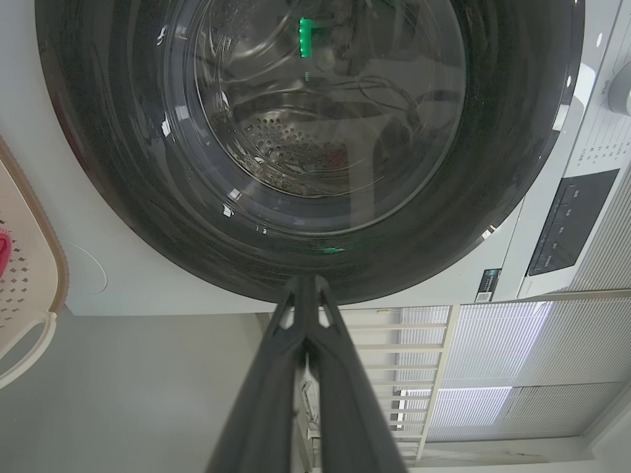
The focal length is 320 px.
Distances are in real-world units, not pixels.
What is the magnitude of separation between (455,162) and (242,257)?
28.4cm

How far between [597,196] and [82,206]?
642 mm

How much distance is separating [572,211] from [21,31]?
0.656 metres

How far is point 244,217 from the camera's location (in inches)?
16.84

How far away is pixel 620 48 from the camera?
294 mm

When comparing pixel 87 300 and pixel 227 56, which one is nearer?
pixel 227 56

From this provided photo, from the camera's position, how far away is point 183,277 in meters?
0.452

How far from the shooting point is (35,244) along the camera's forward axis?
39.7 centimetres

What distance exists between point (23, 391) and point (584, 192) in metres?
0.841

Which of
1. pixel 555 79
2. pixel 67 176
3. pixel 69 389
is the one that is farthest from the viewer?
pixel 69 389

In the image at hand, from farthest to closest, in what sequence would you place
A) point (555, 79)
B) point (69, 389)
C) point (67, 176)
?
point (69, 389), point (67, 176), point (555, 79)

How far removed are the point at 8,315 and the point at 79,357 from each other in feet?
0.840

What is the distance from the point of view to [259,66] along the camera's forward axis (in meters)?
0.351

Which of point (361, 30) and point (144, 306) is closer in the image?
point (361, 30)

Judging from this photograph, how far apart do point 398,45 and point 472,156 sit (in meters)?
0.135

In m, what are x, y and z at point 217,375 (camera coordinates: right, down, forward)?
(-0.387, 0.552, 1.236)

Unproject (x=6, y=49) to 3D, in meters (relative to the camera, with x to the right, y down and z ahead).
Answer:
(-0.343, -0.209, 0.343)

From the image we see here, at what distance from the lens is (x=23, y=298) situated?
0.399 m

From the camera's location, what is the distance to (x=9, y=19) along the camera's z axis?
329 millimetres

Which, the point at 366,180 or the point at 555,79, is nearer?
the point at 555,79

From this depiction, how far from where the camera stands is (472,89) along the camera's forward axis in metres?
0.309

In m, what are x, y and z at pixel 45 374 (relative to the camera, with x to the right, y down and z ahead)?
(-0.459, 0.234, 0.516)

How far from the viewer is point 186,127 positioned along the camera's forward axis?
1.230 feet
